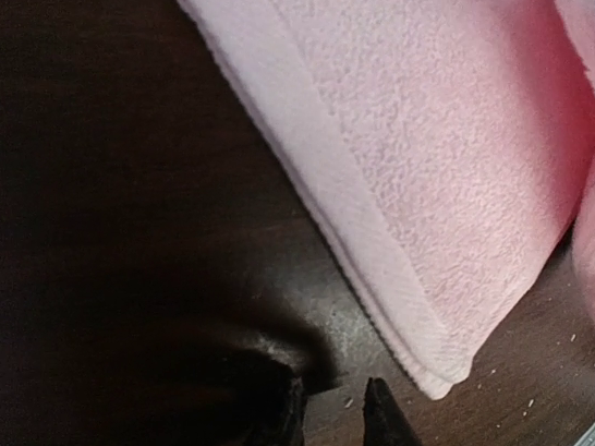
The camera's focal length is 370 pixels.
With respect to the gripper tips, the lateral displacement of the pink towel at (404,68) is 0.8 in to the right.
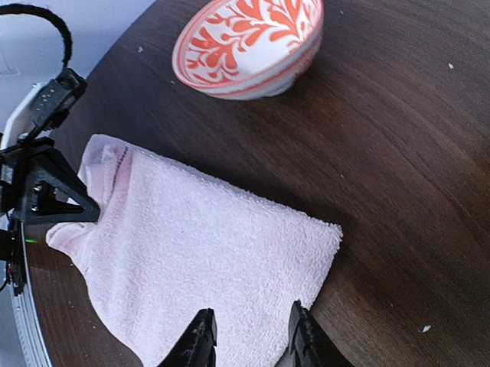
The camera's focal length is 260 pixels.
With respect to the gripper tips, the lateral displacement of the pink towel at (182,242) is 1.9 in to the left.
